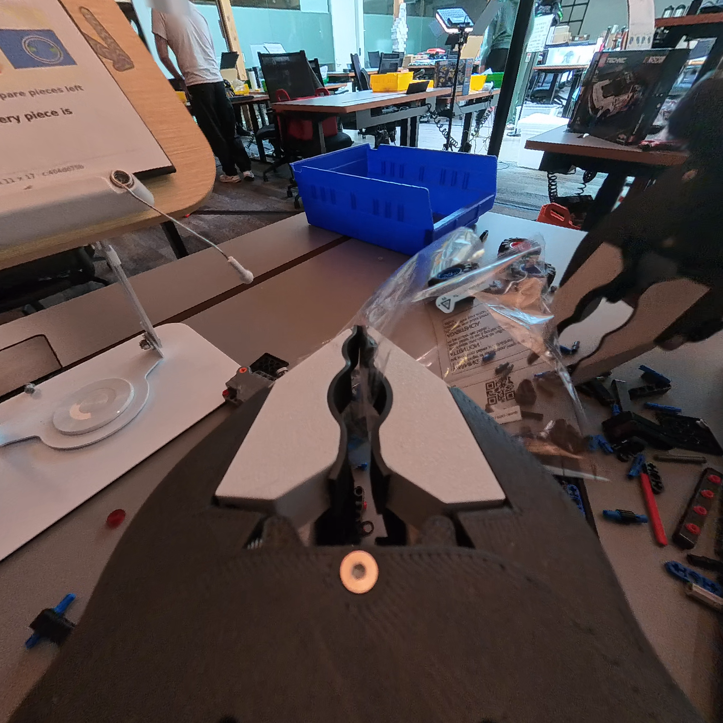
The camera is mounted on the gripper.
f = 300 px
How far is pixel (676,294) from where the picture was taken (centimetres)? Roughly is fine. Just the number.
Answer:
19
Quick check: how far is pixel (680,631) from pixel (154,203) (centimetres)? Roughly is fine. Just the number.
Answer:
40
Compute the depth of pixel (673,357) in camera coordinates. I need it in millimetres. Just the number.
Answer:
303
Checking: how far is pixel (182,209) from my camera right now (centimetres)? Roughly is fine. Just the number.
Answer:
22
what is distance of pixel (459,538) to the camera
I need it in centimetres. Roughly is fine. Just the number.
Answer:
6
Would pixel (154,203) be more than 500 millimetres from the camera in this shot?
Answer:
No.
